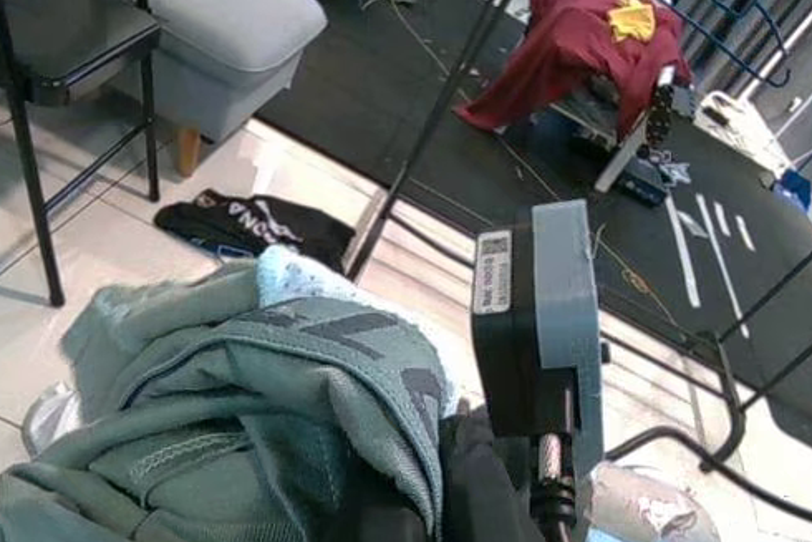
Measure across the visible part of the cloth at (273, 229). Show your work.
True size ≈ 44.3 cm
Endpoints: (157, 214), (350, 239)
Apparent size = sqrt((350 - 157)^2 + (239 - 214)^2) = 195 px
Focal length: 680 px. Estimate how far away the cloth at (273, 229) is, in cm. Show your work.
Distance from the camera = focal length * true size / apparent size = 680 * 44.3 / 195 = 154.5 cm
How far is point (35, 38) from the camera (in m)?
0.951
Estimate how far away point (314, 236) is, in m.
1.512
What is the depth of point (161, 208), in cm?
137.6
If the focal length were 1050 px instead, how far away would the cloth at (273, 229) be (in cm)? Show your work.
Distance from the camera = focal length * true size / apparent size = 1050 * 44.3 / 195 = 238.5 cm
